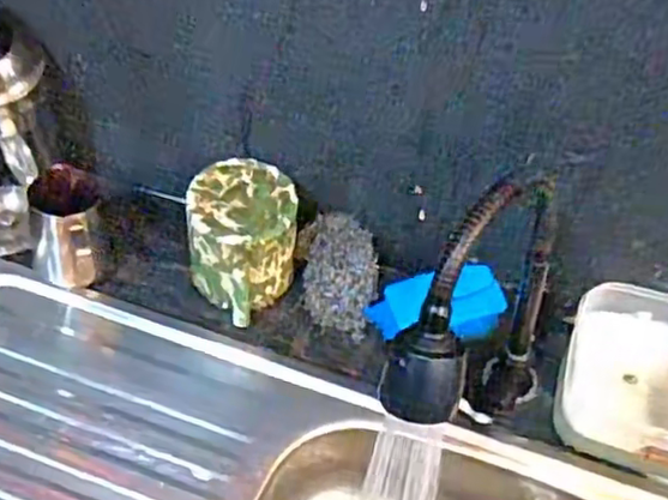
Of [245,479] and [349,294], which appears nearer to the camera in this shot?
[245,479]

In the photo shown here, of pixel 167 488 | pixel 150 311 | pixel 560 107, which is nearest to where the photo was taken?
pixel 167 488

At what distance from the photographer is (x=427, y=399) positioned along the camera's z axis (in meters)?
0.440

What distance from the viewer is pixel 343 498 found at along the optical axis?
0.706m

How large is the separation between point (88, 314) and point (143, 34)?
0.904ft

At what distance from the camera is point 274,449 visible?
625 millimetres

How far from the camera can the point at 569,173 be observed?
67.9 cm

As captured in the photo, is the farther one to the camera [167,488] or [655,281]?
[655,281]

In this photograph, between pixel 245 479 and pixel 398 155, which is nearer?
pixel 245 479

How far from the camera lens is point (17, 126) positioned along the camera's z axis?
71.7 cm

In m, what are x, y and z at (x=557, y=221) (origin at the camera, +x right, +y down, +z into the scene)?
(0.192, -0.021, 0.688)

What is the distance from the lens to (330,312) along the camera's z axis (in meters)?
0.712

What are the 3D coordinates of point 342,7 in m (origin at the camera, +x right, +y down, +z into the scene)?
(0.003, -0.209, 0.700)

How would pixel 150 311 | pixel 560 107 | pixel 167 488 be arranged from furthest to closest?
pixel 150 311, pixel 560 107, pixel 167 488

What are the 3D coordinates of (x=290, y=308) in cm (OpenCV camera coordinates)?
(-4.4, 5.9, 72.3)

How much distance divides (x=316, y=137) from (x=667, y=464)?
41.9 centimetres

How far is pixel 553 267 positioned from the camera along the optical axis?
693 mm

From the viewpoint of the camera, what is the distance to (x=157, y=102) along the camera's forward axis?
0.723m

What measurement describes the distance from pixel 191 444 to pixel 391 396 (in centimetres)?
25.8

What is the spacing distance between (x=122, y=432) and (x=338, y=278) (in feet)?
0.806

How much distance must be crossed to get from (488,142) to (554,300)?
15.2 cm

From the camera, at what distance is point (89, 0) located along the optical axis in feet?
2.247

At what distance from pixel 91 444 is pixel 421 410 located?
13.09 inches
